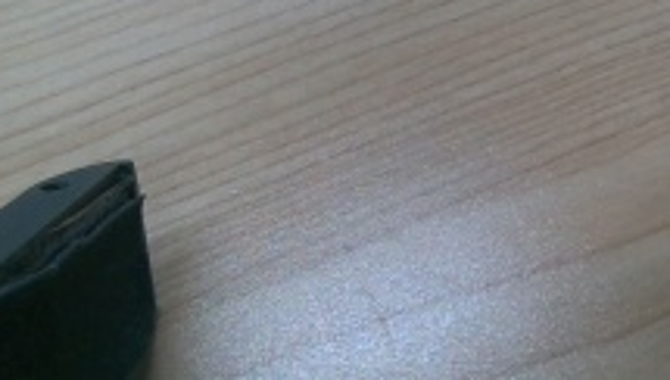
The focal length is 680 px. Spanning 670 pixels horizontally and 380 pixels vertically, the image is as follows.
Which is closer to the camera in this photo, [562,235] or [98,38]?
[562,235]

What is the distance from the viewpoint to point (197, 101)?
0.383 ft

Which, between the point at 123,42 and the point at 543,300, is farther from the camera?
the point at 123,42

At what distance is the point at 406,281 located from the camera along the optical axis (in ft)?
0.327

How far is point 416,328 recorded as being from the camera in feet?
0.317

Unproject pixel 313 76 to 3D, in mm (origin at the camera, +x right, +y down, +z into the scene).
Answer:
(-3, -19, 117)

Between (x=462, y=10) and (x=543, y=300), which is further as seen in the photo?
(x=462, y=10)

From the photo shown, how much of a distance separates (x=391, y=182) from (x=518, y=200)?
0.020 m

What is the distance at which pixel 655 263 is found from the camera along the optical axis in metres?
0.097

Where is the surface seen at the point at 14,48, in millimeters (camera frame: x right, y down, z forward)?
(-55, -24, 124)

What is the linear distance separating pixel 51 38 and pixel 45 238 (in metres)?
0.063

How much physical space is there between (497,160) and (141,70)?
0.203ft

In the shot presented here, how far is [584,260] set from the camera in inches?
3.86

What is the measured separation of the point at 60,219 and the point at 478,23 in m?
0.076

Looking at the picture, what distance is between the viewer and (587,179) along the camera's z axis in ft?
0.340

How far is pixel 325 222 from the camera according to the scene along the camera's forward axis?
105 mm

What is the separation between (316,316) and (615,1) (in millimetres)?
77

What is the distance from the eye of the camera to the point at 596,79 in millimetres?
111

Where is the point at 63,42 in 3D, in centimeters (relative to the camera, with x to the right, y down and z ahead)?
(-4.6, -2.5, 12.4)

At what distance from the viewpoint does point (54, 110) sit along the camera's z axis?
0.118 metres
